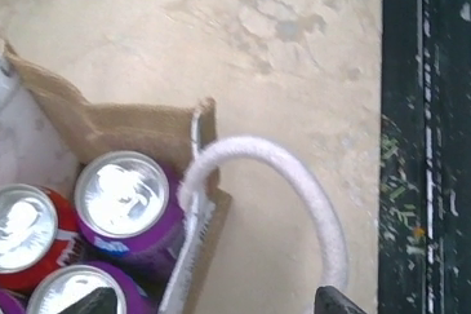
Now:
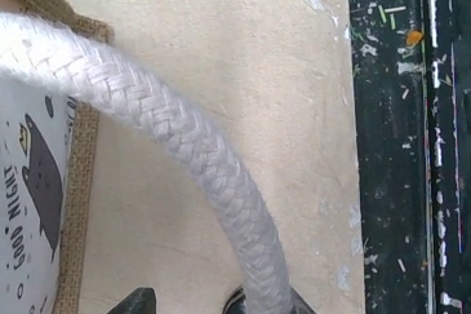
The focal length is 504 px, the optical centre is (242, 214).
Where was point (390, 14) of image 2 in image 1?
[404, 217]
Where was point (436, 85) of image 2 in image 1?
[431, 262]
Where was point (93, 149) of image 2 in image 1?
[208, 266]
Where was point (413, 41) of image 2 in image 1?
[418, 235]
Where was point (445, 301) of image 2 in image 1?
out of view
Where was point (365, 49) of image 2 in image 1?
[387, 235]
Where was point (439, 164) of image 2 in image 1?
[431, 311]
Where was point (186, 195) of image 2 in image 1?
[261, 305]
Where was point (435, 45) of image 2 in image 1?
[431, 238]
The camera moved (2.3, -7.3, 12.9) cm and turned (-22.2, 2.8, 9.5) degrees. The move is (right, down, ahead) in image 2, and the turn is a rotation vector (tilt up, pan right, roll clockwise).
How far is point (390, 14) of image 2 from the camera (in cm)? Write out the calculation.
Same point in image 1: (404, 217)
Lens distortion: small
With the camera's turn undone = (404, 217) rotated by (22.2, -2.8, -9.5) degrees = (371, -14)
Disparity in y = -14 − 14 = -28 px
Pixels from centre = -14 − 214 = -228 px
Depth = (focal length × move down − pixels from centre × move ahead) ÷ disparity = (504 × (-7.3) − (-228) × 12.9) ÷ (-28) = (-3679.2 − (-2941.2)) ÷ (-28) = -738 ÷ (-28) = 26.4 cm
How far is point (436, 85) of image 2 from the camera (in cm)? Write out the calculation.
Same point in image 1: (431, 262)
Lens distortion: small
With the camera's turn undone = (431, 262) rotated by (22.2, -2.8, -9.5) degrees = (401, 32)
Disparity in y = 32 − 85 = -53 px
Pixels from centre = 32 − 214 = -182 px
Depth = (focal length × move down − pixels from centre × move ahead) ÷ disparity = (504 × (-7.3) − (-182) × 12.9) ÷ (-53) = (-3679.2 − (-2347.8)) ÷ (-53) = -1331.4 ÷ (-53) = 25.1 cm
